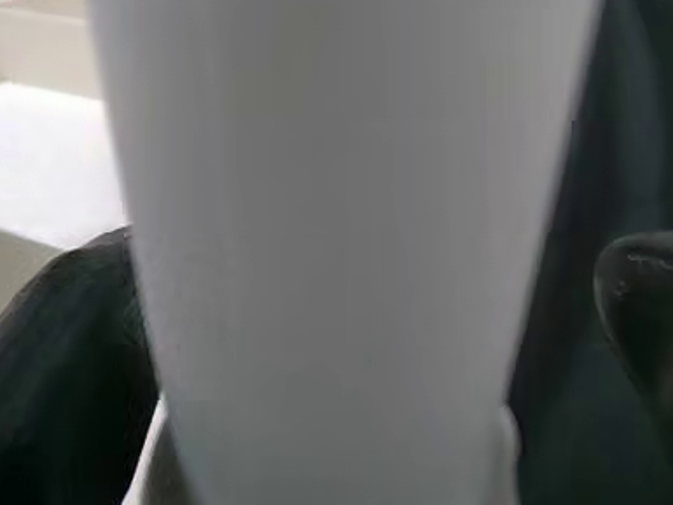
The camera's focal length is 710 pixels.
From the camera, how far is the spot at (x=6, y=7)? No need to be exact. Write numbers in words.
Twenty-six centimetres.

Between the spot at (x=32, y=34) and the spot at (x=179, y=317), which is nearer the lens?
The spot at (x=179, y=317).

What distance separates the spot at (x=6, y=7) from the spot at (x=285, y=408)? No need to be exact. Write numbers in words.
Twenty-five centimetres.

